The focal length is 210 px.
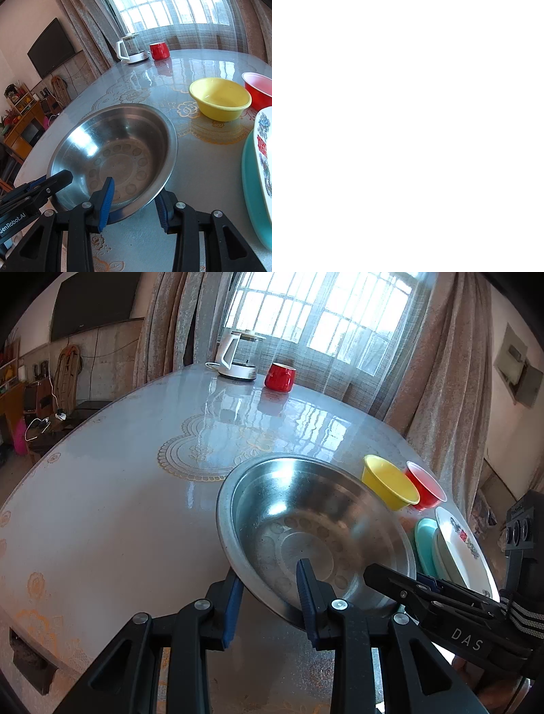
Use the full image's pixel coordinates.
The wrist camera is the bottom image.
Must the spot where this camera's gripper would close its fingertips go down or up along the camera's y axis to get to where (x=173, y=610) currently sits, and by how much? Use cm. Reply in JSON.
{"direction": "down", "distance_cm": 3.7}

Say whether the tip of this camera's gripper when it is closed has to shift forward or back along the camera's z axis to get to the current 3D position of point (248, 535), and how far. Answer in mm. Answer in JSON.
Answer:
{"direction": "forward", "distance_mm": 42}

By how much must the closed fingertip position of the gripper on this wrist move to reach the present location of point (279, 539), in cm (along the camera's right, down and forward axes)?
(0.8, -0.8, 5.9)

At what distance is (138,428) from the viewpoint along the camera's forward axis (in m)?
0.261

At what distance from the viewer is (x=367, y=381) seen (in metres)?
0.939

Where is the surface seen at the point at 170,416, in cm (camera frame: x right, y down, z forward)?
(-17.4, -16.4, 31.0)

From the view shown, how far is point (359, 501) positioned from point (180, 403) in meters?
0.377

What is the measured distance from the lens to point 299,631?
14.0 centimetres

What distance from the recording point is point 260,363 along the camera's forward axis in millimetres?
898

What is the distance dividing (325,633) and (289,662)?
0.083 m

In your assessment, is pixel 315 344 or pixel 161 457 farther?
pixel 315 344

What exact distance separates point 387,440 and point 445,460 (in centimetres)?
62.2

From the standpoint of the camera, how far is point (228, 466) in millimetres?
253

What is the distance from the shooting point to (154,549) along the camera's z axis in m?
0.151

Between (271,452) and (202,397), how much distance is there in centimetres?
24.4

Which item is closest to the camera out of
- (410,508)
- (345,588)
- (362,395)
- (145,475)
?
(345,588)

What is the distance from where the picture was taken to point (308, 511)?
0.701ft

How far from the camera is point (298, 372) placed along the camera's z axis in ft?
3.124

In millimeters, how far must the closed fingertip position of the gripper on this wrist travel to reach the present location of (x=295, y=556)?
57

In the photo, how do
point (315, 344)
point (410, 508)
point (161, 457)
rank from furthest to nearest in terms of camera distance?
point (315, 344), point (410, 508), point (161, 457)

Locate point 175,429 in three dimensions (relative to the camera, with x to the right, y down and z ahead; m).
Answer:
(-0.147, -0.123, 0.281)

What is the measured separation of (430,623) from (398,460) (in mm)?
549

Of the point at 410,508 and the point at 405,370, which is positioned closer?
the point at 410,508

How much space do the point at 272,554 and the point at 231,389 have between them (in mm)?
493

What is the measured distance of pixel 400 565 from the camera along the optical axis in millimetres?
154

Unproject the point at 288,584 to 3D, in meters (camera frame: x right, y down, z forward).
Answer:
(0.015, 0.061, 0.162)

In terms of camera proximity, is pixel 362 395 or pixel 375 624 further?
pixel 362 395
